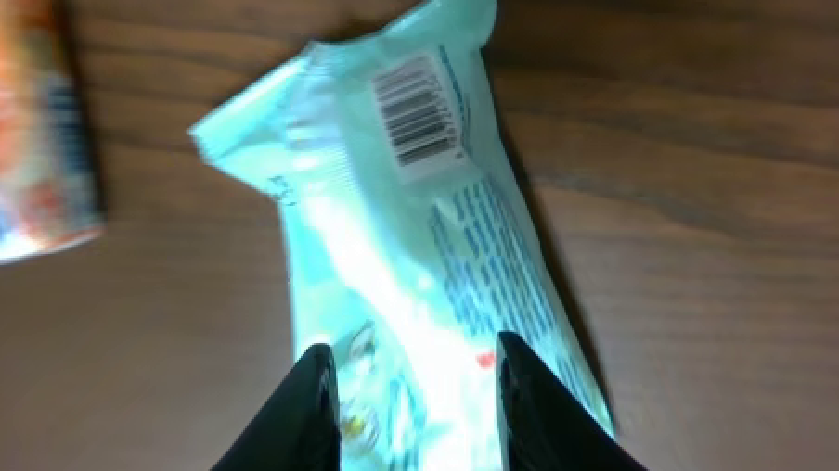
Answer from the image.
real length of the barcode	27 mm
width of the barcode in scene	17 mm
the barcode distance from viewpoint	148 mm
